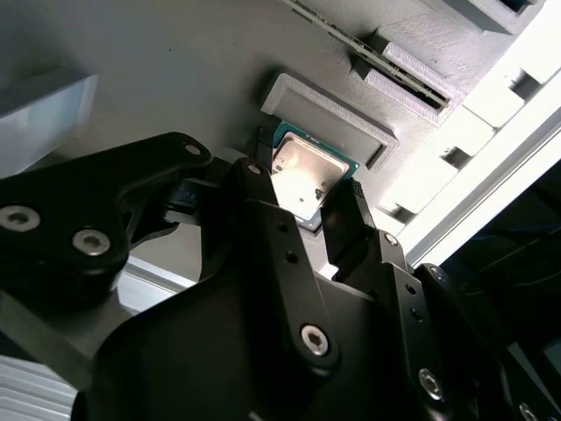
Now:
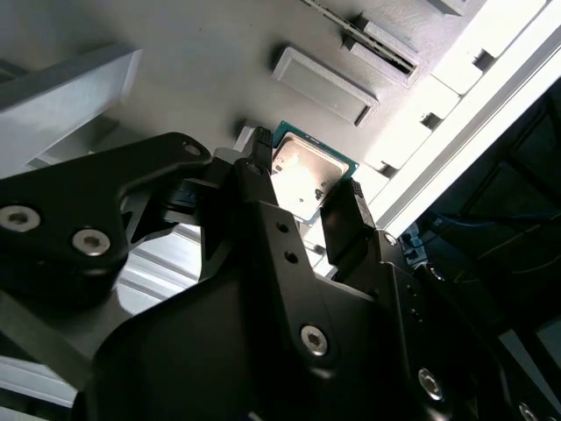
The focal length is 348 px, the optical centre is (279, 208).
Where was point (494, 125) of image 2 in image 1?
[536, 164]
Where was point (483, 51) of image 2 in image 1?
[524, 73]
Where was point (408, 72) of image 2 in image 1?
[439, 107]
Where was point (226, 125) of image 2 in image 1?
hidden
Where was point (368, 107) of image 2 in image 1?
[384, 146]
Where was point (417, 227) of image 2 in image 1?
hidden
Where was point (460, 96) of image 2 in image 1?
[495, 130]
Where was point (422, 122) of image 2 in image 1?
[446, 158]
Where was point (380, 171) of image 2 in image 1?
[393, 214]
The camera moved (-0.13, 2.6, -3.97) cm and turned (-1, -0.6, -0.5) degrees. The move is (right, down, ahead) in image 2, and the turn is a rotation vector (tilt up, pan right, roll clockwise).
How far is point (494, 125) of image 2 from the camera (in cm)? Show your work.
In image 1: (536, 164)
Lens distortion: small
With the camera's turn undone = (536, 164) rotated by (1, 0.6, 0.5) degrees = (543, 160)
Parallax in x = 543 - 494 = 49 px
Pixels from centre = 543 - 279 = 264 px
Depth = (focal length * move right - pixels from centre * move ahead) / parallax = (348 * (-0.13) - 264 * (-3.97)) / 49 = (-45.24 - (-1048.08)) / 49 = 1002.84 / 49 = 20.5 cm
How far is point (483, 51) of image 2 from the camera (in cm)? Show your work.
In image 1: (524, 73)
Lens distortion: small
With the camera's turn undone = (524, 73) rotated by (1, 0.6, 0.5) degrees = (532, 67)
Parallax in x = 532 - 483 = 49 px
Pixels from centre = 532 - 279 = 253 px
Depth = (focal length * move right - pixels from centre * move ahead) / parallax = (348 * (-0.13) - 253 * (-3.97)) / 49 = (-45.24 - (-1004.41)) / 49 = 959.17 / 49 = 19.6 cm
